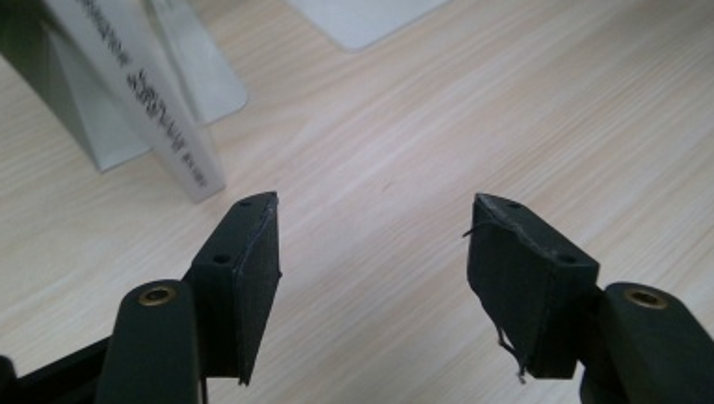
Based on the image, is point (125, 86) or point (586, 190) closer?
point (125, 86)

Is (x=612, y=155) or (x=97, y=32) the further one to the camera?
(x=612, y=155)

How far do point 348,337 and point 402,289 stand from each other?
2.9 cm

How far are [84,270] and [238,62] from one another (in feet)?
0.453

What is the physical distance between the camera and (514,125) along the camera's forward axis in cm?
20.7

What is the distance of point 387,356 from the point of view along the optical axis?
0.151 meters

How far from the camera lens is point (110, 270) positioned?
169 millimetres

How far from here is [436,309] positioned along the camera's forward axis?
16.0cm

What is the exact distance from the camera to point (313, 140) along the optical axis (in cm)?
20.4

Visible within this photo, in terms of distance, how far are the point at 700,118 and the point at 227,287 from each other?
244mm

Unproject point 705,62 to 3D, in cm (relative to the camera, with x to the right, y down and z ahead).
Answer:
(19.0, -7.6, 22.7)

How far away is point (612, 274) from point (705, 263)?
3.8 cm

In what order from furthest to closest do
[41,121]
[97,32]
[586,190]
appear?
[41,121] → [586,190] → [97,32]

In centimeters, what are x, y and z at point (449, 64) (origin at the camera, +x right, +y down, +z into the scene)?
(5.2, -7.8, 23.0)

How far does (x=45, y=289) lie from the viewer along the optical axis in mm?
165

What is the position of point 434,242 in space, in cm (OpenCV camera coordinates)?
(3.3, 1.8, 17.5)

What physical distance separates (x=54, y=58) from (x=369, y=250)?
0.225 meters

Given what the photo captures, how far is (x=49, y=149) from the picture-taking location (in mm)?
204

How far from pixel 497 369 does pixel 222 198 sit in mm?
136

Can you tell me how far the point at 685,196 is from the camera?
185 millimetres

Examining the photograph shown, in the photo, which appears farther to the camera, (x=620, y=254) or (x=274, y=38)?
(x=274, y=38)

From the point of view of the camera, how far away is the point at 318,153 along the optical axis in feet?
0.655

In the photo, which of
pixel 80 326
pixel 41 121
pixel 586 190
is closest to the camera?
pixel 80 326
